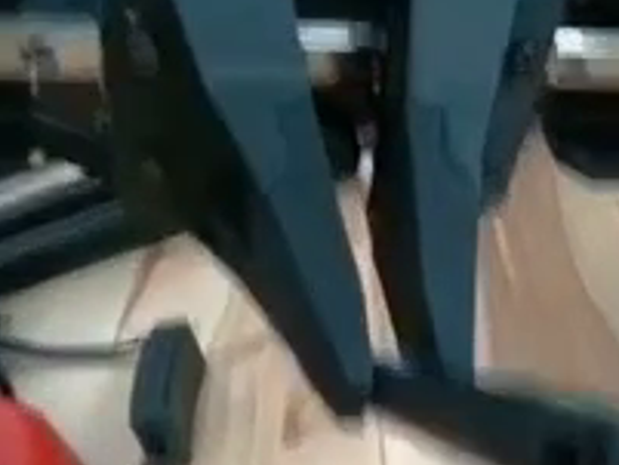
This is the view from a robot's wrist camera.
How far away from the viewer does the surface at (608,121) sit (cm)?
~21.7 centimetres

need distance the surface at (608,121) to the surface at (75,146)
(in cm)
~11.1 centimetres

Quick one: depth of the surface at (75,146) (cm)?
~19.9 centimetres

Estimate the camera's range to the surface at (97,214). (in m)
~0.526 metres

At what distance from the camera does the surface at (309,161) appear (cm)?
~15.1 centimetres

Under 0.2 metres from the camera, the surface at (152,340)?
no

